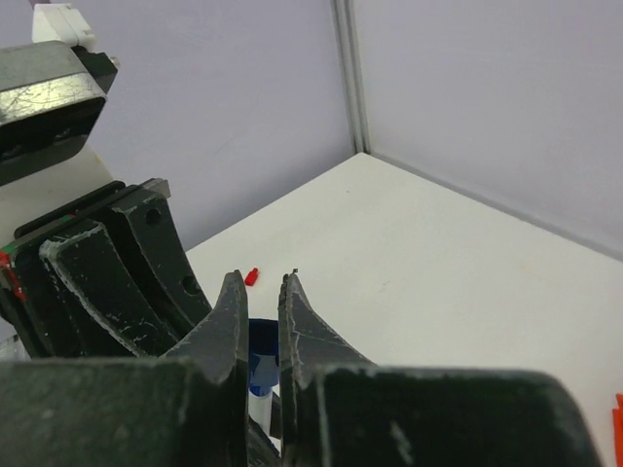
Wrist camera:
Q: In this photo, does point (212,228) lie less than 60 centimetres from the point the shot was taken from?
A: No
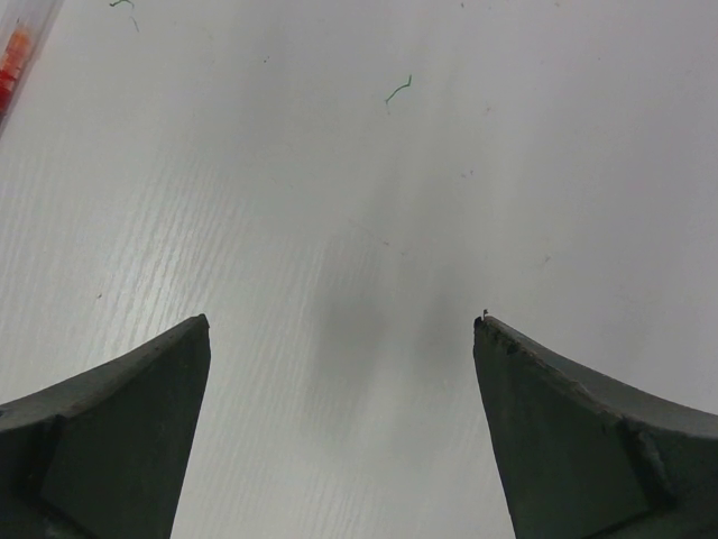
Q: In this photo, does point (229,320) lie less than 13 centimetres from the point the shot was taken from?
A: No
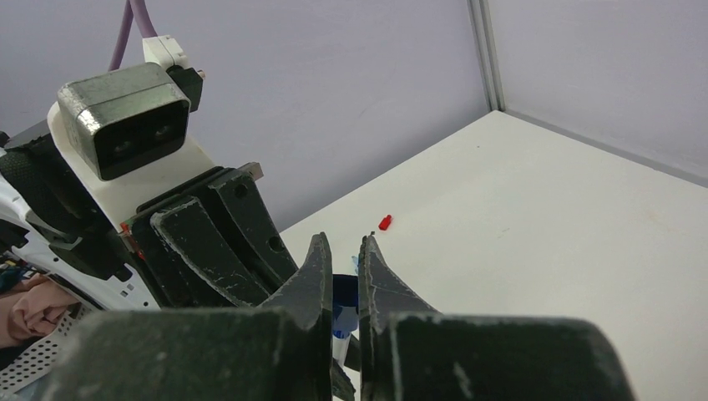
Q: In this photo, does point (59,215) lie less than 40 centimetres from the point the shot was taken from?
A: Yes
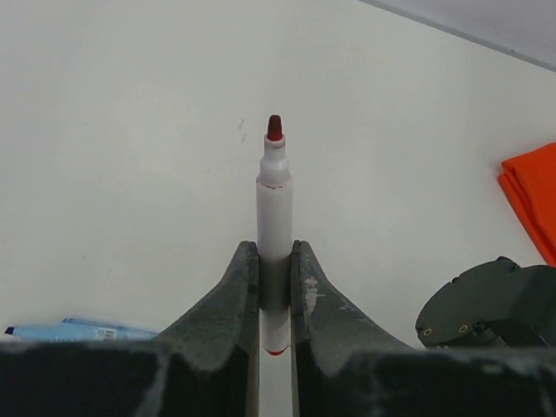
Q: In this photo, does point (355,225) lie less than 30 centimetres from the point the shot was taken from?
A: No
